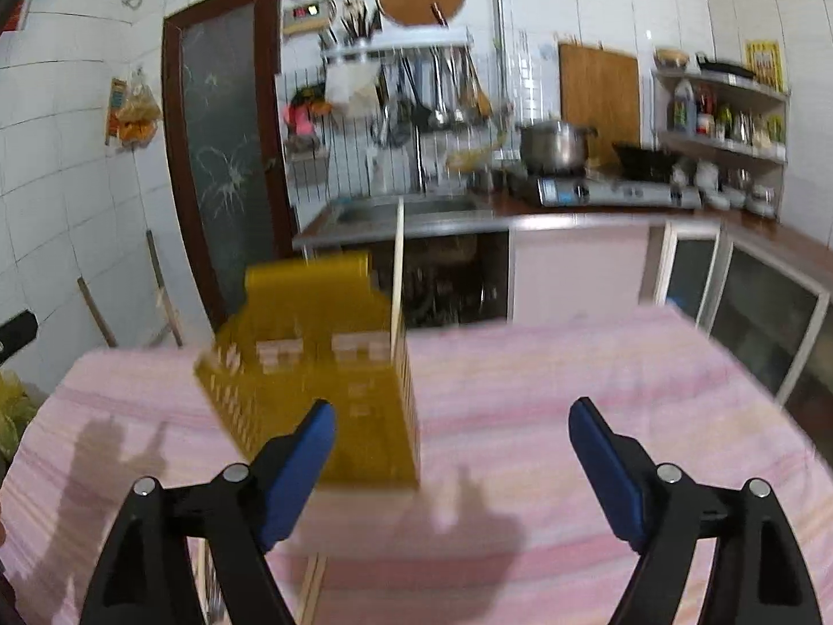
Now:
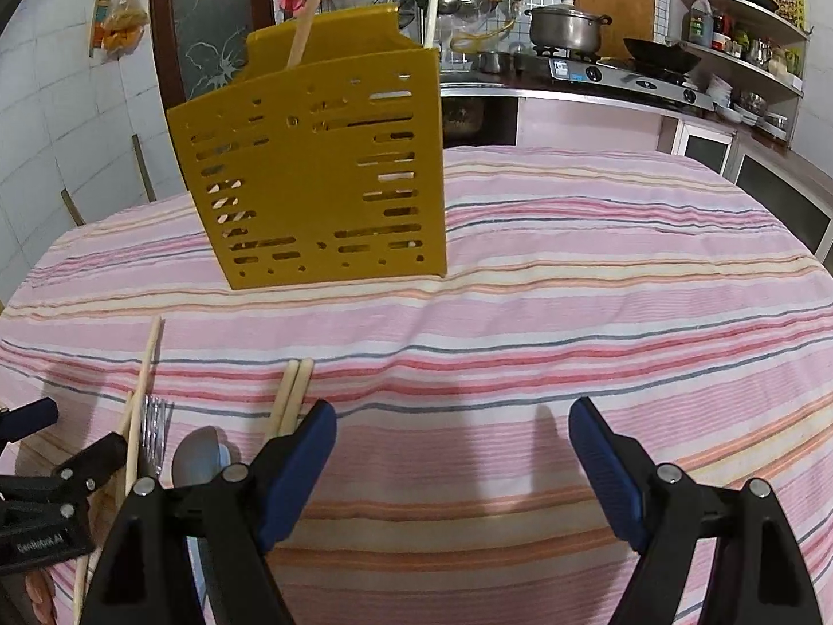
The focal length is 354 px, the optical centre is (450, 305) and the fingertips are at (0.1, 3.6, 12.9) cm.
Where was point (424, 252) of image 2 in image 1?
[401, 477]
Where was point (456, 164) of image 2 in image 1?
[437, 362]
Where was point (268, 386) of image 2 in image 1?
[295, 572]
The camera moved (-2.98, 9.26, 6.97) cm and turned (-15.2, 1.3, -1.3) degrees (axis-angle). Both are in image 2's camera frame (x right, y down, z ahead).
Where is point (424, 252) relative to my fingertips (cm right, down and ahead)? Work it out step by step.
Match in image 1: (401, 477)
Lens distortion: too large to triangulate
Depth by eye ≈ 20.2 cm
Right of the camera = (x - centre x) · depth / focal length = (424 - 450) · 20.2 / 354 = -1.5 cm
Down from the camera = (y - centre y) · depth / focal length = (252 - 305) · 20.2 / 354 = -3.0 cm
Offset = (right, down, depth) - fingertips = (-1.5, -3.0, 20.2) - (0.1, 3.6, 12.9) = (-1.6, -6.6, 7.3) cm
Between the fingers? no
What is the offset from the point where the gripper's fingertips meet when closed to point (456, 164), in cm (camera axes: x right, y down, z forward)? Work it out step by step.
Match in image 1: (437, 362)
Lens distortion: too large to triangulate
Depth by eye ≈ 31.9 cm
Right of the camera ≈ 0.6 cm
Down from the camera ≈ -13.4 cm
Offset = (right, down, depth) - fingertips = (0.6, -13.4, 31.9) - (0.1, 3.6, 12.9) = (0.5, -17.0, 19.0) cm
Between the fingers? no
